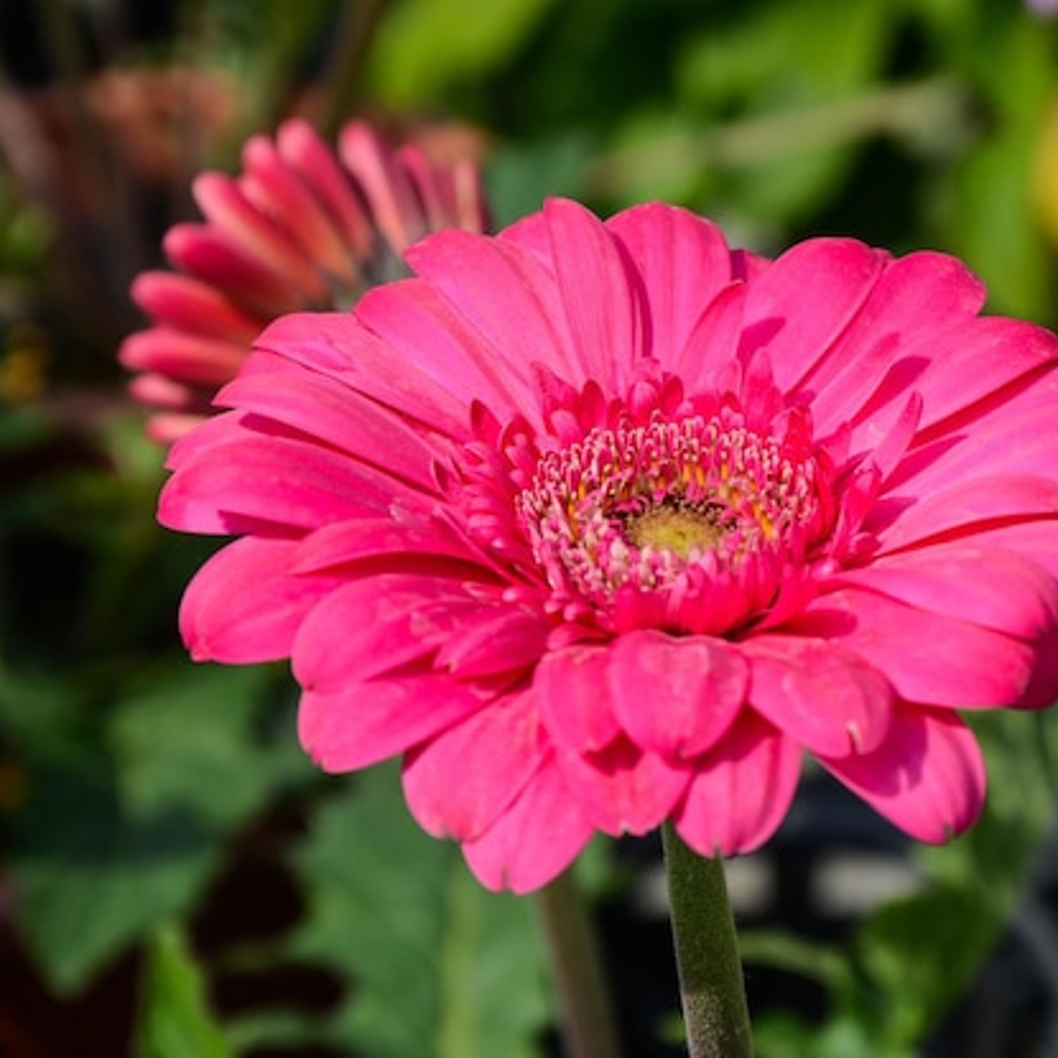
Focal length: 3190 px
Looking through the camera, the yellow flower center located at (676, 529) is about 13 inches away.
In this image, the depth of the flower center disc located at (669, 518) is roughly 13 inches.
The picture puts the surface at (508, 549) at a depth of 12 inches.
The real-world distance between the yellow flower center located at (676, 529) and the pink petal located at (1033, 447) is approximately 2 inches.
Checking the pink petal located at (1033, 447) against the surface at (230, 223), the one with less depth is the pink petal located at (1033, 447).
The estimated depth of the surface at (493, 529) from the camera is 12 inches.
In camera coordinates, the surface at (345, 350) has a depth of 12 inches.
